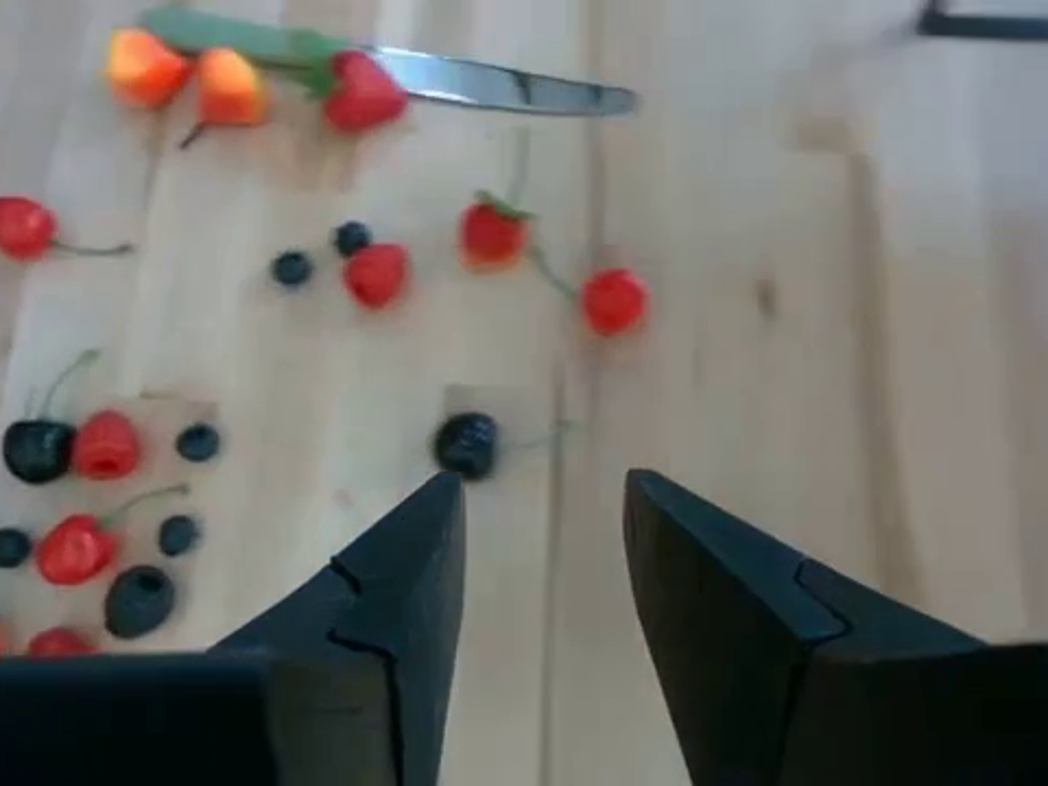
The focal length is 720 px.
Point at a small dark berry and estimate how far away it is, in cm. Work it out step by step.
Position in the image: (468, 435)
Endpoints: (466, 413), (466, 479)
Size in the image = 479 - 413 = 66 px
Physical size: about 2.4 cm
Depth = focal length * physical size / size in the image = 720 * 2.4 / 66 = 26.2 cm
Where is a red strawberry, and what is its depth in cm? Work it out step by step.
Position in the image: (376, 269)
Endpoints: (375, 245), (375, 308)
Size in the image = 308 - 245 = 63 px
Physical size: about 2.4 cm
Depth = focal length * physical size / size in the image = 720 * 2.4 / 63 = 27.4 cm
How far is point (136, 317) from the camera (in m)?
0.287
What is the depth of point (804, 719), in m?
0.061
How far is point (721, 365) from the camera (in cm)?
28.0
